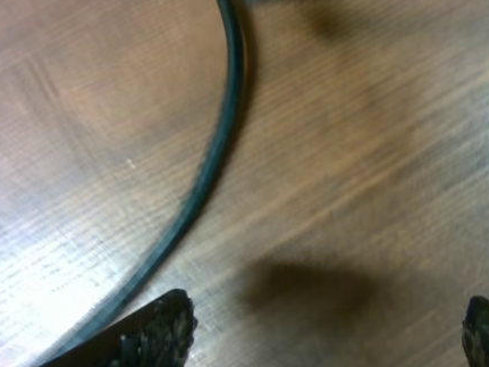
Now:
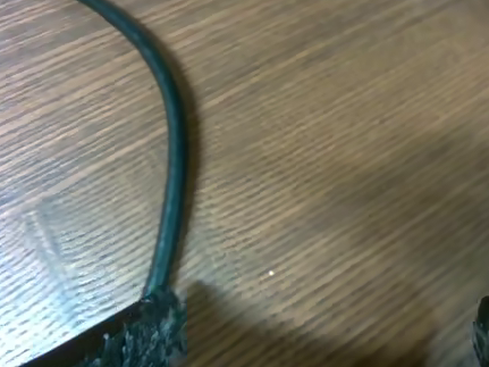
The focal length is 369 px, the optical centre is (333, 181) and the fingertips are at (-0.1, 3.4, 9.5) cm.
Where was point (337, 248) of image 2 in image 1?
[191, 147]
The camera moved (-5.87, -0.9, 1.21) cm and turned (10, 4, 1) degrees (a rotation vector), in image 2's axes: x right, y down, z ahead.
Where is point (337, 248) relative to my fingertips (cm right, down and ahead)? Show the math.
In image 1: (191, 147)
Lens distortion: small
Corrected for the turn = (191, 147) rotated by (-10, -4, -1) degrees = (161, 214)
Parallax in x = 161 − 337 = -176 px
Pixels from centre = 161 − 333 = -172 px
Depth = (focal length × move right − pixels from centre × move ahead) / parallax = (369 × (-5.87) − (-172) × 1.21) / (-176) = (-2166.03 − (-208.12)) / (-176) = -1957.91 / (-176) = 11.1 cm
Right of the camera = (x − centre x) × depth / focal length = (337 − 333) × 11.1 / 369 = 0.1 cm
Down from the camera = (y − centre y) × depth / focal length = (248 − 181) × 11.1 / 369 = 2.0 cm
Offset = (right, down, depth) − fingertips = (0.1, 2.0, 11.1) − (-0.1, 3.4, 9.5) = (0.2, -1.4, 1.6) cm
Between the fingers? no
